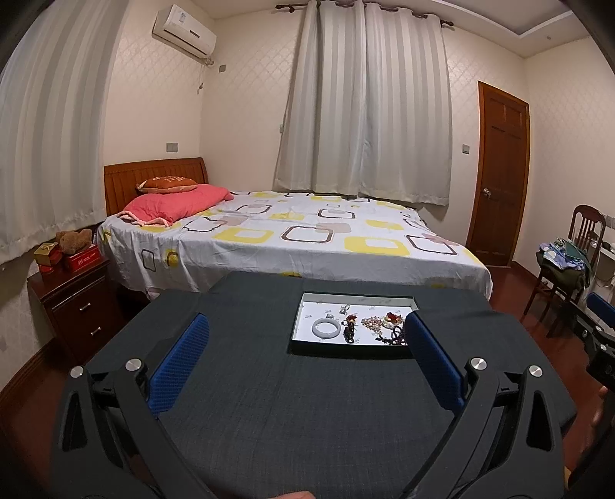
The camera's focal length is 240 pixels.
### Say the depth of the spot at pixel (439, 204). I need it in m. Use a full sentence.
From the viewpoint of this photo, the spot at pixel (439, 204) is 2.011 m away.

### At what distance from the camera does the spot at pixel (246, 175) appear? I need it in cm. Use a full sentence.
Looking through the camera, the spot at pixel (246, 175) is about 226.4 cm away.

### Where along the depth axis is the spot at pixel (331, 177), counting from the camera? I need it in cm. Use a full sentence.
The spot at pixel (331, 177) sits 208.2 cm from the camera.

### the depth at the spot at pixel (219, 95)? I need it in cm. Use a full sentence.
The spot at pixel (219, 95) lies at roughly 199.6 cm from the camera.

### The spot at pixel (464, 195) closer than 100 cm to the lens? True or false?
false

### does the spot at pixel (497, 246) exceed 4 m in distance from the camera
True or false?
false

